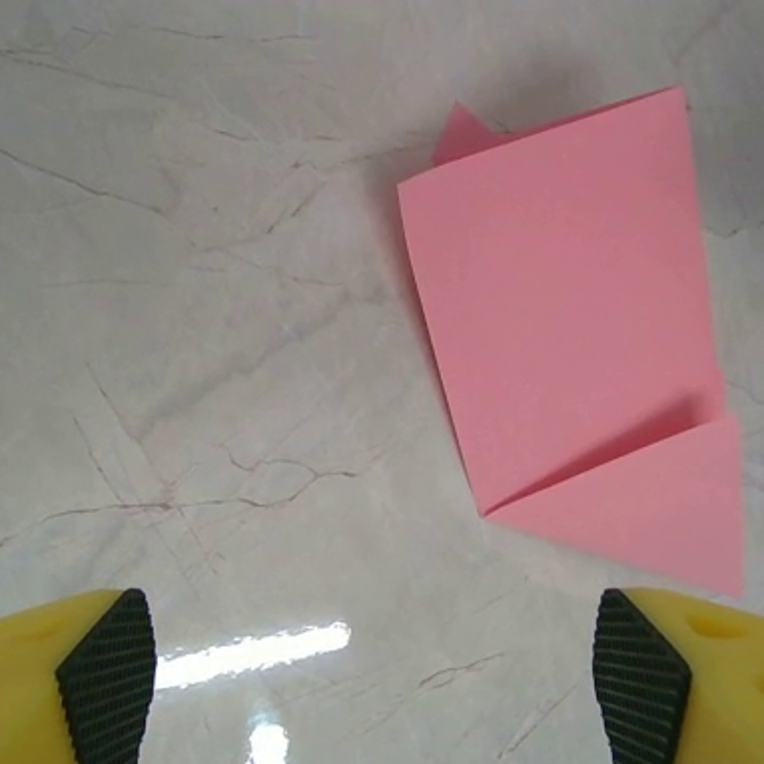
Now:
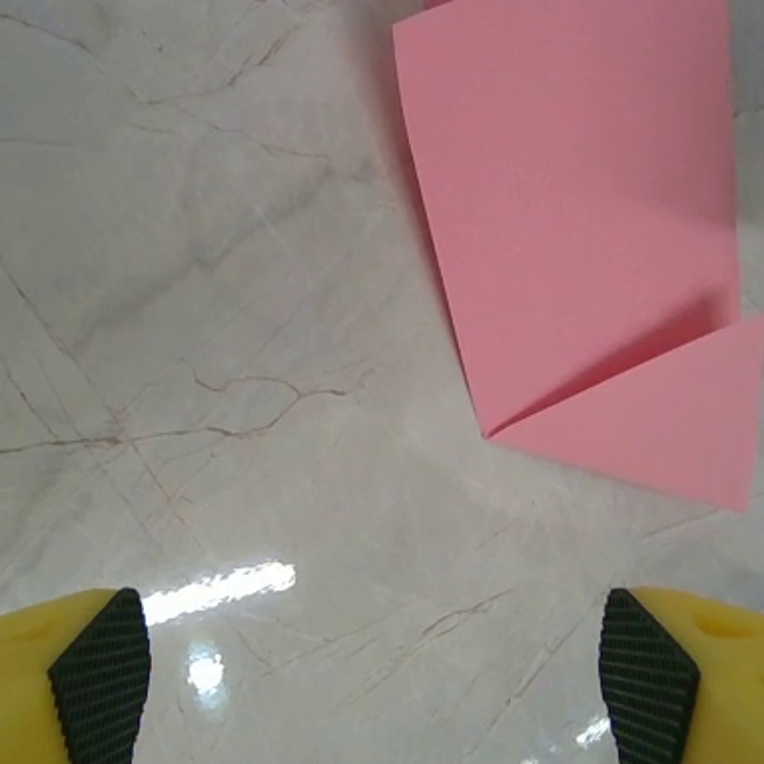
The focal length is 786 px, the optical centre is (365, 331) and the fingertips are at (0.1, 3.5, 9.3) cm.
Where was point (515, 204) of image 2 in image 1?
[507, 321]
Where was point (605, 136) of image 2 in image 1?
[586, 265]
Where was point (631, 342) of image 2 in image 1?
[616, 436]
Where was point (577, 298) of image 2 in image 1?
[565, 399]
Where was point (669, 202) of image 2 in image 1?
[648, 317]
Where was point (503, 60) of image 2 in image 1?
[494, 207]
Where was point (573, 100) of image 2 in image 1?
[556, 237]
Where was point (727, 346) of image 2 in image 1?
[709, 440]
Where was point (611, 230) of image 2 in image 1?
[596, 342]
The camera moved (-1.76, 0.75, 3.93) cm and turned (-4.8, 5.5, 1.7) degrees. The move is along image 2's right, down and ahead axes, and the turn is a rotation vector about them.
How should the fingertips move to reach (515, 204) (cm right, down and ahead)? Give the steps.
Match in image 1: (507, 321)
Lens distortion: small
Without the rotation = (507, 321) rotated by (4.8, -5.5, -1.7) degrees = (429, 252)
Parallax in x = 429 - 515 = -86 px
Pixels from centre = 429 - 365 = 64 px
Depth = (focal length · move right - pixels from centre · move ahead) / parallax = (786 · (-1.76) - 64 · 3.93) / (-86) = (-1383.36 - 251.52) / (-86) = -1634.88 / (-86) = 19.0 cm
Right of the camera = (x - centre x) · depth / focal length = (515 - 365) · 19.0 / 786 = 3.6 cm
Down from the camera = (y - centre y) · depth / focal length = (204 - 331) · 19.0 / 786 = -3.1 cm
From the fingertips = (right, down, depth) - fingertips = (3.6, -3.1, 19.0) - (0.1, 3.5, 9.3) = (3.5, -6.6, 9.7) cm
Between the fingers? no
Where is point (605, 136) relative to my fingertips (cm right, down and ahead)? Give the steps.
Match in image 1: (586, 265)
Lens distortion: small
Without the rotation = (586, 265) rotated by (4.8, -5.5, -1.7) degrees = (505, 195)
Parallax in x = 505 - 605 = -100 px
Pixels from centre = 505 - 365 = 140 px
Depth = (focal length · move right - pixels from centre · move ahead) / parallax = (786 · (-1.76) - 140 · 3.93) / (-100) = (-1383.36 - 550.2) / (-100) = -1933.56 / (-100) = 19.3 cm
Right of the camera = (x - centre x) · depth / focal length = (605 - 365) · 19.3 / 786 = 5.9 cm
Down from the camera = (y - centre y) · depth / focal length = (136 - 331) · 19.3 / 786 = -4.8 cm
From the fingertips = (right, down, depth) - fingertips = (5.9, -4.8, 19.3) - (0.1, 3.5, 9.3) = (5.8, -8.3, 10.0) cm
Between the fingers? no
